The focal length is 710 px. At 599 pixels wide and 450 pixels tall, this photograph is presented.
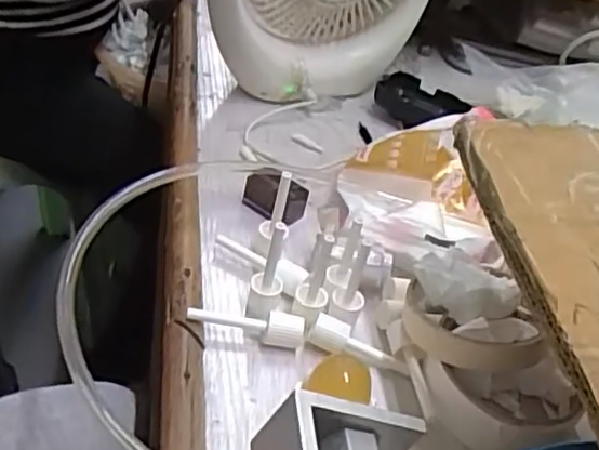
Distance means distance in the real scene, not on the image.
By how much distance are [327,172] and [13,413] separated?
257mm

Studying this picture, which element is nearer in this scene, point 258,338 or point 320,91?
point 258,338

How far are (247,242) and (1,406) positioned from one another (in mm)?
170

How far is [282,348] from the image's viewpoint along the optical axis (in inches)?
15.73

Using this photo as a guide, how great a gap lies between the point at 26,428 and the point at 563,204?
303 mm

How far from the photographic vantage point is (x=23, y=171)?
0.95m

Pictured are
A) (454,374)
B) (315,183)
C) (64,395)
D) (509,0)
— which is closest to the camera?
(454,374)

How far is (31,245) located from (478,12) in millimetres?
1023

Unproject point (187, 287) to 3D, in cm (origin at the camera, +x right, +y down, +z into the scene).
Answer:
(-6.5, 3.6, 41.3)

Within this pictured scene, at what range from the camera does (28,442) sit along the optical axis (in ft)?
1.26

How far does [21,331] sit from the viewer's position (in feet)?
4.82

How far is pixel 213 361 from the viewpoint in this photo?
0.39m

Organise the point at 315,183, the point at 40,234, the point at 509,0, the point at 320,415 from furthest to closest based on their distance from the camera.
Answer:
the point at 40,234, the point at 509,0, the point at 315,183, the point at 320,415

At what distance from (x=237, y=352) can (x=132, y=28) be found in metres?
0.77

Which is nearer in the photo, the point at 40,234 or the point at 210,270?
the point at 210,270

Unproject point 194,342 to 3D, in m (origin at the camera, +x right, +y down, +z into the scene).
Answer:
(-0.057, 0.063, 0.386)

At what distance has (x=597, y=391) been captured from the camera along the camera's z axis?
236 millimetres

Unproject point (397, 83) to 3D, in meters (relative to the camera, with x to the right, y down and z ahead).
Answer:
(0.088, -0.127, 0.632)

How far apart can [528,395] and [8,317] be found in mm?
1291

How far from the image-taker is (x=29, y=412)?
402 mm

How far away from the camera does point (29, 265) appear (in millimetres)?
1461

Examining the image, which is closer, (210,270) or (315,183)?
(210,270)

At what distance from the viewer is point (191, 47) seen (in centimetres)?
65.3
